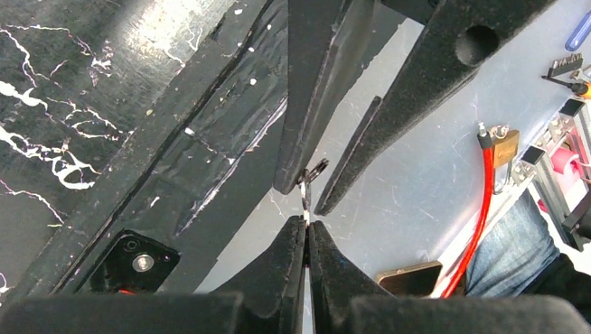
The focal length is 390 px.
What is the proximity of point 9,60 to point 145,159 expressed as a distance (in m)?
0.12

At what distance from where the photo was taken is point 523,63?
567 mm

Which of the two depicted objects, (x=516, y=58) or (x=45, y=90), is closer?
(x=45, y=90)

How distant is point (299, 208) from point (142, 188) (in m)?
0.18

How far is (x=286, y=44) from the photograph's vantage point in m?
0.38

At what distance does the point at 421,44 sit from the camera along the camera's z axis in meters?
0.09

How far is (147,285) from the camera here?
1.360 feet

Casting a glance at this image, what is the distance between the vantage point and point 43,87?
0.996ft

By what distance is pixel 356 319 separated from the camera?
0.04 m

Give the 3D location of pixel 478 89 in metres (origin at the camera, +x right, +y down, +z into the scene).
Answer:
(0.258, -0.109, 0.542)

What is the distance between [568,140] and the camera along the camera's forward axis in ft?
2.31

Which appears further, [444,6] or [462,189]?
[462,189]

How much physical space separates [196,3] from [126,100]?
0.329 feet

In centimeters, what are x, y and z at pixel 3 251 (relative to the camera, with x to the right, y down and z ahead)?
(-24.9, 7.2, 33.8)

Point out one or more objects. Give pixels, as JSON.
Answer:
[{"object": "tiny key", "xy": [307, 200]}]

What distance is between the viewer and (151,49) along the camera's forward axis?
32.8 cm

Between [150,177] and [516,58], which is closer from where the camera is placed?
[150,177]

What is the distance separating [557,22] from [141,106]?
1.922ft
